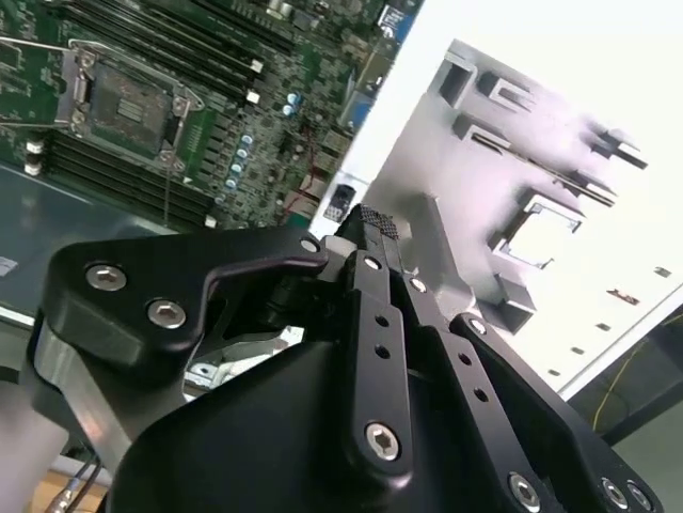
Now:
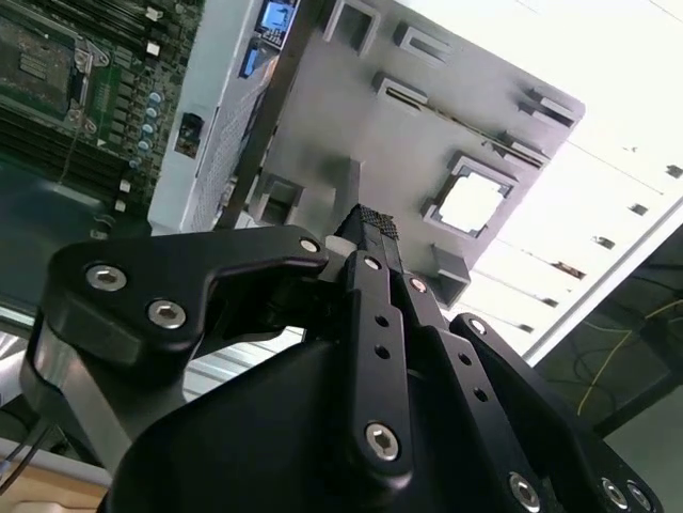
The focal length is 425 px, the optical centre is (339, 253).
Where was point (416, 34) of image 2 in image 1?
[505, 85]
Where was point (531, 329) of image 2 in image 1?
[582, 352]
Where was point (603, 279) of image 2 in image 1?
[657, 306]
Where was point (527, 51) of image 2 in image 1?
[603, 97]
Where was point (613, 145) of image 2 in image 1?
[677, 183]
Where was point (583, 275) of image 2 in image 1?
[637, 301]
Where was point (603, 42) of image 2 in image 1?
[677, 88]
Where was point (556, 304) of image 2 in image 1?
[609, 328]
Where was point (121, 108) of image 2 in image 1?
[211, 149]
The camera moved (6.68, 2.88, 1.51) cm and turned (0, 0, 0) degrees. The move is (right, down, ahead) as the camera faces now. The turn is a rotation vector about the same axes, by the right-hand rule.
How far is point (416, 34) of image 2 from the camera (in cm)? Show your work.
Same point in image 1: (505, 85)
Lens distortion: small
Corrected for the turn = (505, 85) rotated by (0, 0, 0) degrees = (505, 85)
Parallax in x = 505 - 416 = 89 px
Pixels from centre = 505 - 339 = 166 px
Depth = (focal length · move right - pixels from centre · move ahead) / parallax = (425 · 6.68 - 166 · 1.51) / 89 = (2839 - 250.66) / 89 = 2588.34 / 89 = 29.1 cm
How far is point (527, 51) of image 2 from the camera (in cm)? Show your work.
Same point in image 1: (603, 97)
Lens distortion: small
Corrected for the turn = (603, 97) rotated by (0, 0, 0) degrees = (603, 97)
Parallax in x = 603 - 527 = 76 px
Pixels from centre = 603 - 339 = 264 px
Depth = (focal length · move right - pixels from centre · move ahead) / parallax = (425 · 6.68 - 264 · 1.51) / 76 = (2839 - 398.64) / 76 = 2440.36 / 76 = 32.1 cm
